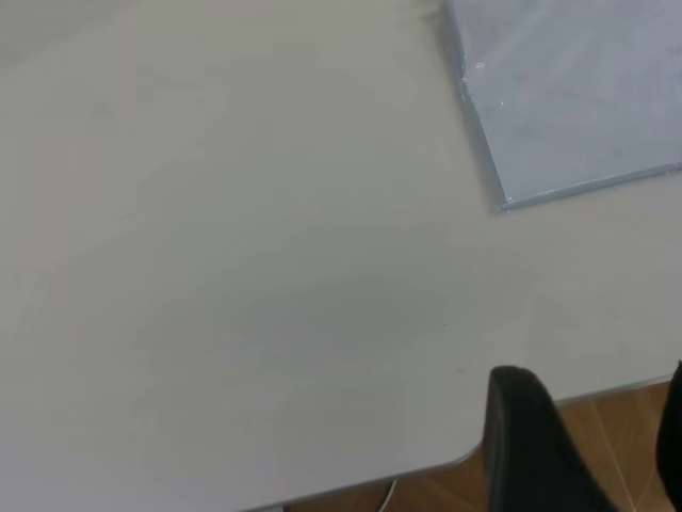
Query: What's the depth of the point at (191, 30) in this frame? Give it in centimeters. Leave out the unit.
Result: 65.2
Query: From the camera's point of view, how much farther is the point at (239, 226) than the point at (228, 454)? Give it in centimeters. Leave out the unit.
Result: 8.2
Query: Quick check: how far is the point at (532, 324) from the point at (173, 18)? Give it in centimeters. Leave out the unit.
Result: 46.0
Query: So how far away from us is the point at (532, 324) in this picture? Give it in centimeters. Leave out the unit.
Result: 49.4
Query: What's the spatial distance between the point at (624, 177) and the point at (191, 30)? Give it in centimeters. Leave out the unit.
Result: 43.0
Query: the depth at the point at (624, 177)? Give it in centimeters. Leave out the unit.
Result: 54.1
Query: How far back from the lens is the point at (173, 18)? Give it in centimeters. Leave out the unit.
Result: 66.0
